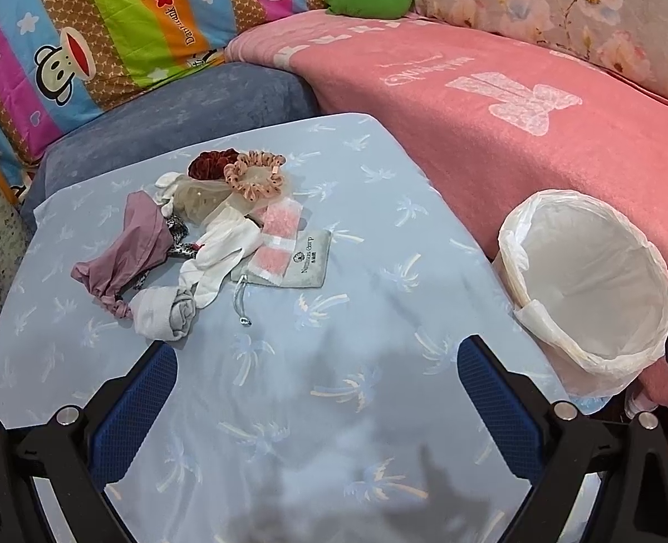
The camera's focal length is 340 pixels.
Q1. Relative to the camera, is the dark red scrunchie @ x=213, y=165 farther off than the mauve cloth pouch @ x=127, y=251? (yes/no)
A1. Yes

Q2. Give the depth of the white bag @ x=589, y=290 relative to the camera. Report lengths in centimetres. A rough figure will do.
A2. 42 centimetres

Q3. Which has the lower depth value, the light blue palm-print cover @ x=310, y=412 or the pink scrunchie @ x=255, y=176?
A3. The light blue palm-print cover

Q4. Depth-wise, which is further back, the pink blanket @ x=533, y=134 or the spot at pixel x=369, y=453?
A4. The pink blanket @ x=533, y=134

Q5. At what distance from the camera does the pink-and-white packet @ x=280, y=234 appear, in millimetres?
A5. 371 millimetres

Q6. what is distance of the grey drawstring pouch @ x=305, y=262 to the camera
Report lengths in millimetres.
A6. 354 millimetres

